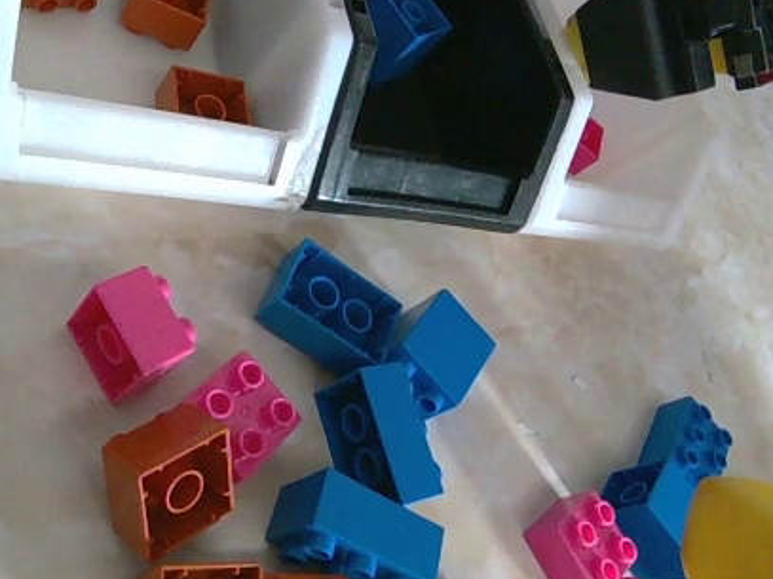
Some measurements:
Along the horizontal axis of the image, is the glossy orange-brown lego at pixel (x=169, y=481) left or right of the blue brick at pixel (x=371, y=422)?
Left.

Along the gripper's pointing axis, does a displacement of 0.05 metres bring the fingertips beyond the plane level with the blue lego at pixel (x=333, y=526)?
No.

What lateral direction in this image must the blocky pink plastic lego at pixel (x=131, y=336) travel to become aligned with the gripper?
Right.

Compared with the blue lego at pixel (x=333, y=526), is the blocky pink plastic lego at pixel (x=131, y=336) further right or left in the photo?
Left.

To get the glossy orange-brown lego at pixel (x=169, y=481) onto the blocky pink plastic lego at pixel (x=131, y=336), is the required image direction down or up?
Up.

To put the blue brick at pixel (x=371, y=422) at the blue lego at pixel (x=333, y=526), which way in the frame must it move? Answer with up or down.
Down.

